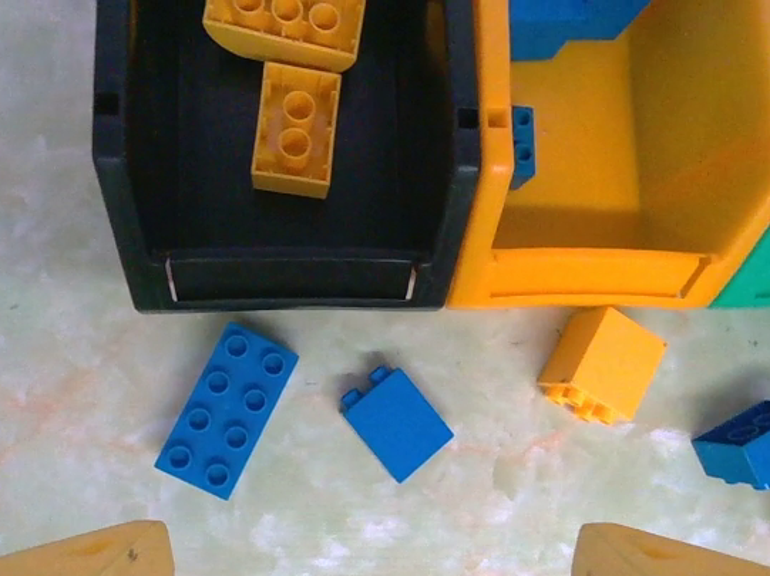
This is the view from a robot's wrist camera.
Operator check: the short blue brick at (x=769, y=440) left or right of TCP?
right
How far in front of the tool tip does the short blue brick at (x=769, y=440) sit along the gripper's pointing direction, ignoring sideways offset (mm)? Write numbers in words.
one hundred twenty-seven millimetres
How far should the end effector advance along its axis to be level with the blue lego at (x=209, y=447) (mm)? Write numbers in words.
one hundred one millimetres
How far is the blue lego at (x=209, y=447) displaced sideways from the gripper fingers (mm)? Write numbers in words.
sixty-four millimetres left
